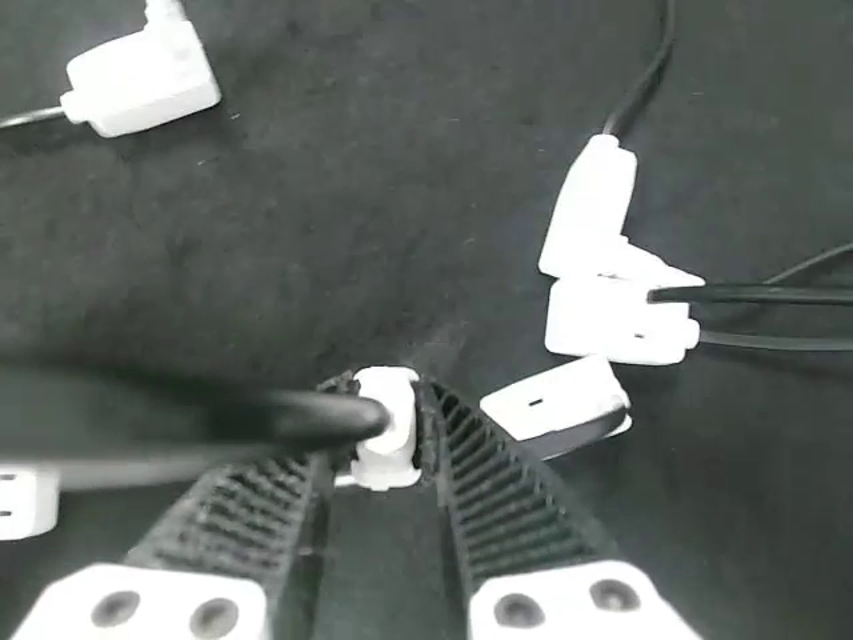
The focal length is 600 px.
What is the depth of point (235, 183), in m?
0.253
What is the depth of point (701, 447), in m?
0.241
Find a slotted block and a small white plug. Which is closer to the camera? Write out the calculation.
Slotted block: pixel (552, 399), depth ≈ 22.6 cm
Small white plug: pixel (387, 454), depth ≈ 12.4 cm
Depths: 12.4 < 22.6
Closer to the camera: small white plug
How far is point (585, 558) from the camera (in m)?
0.083
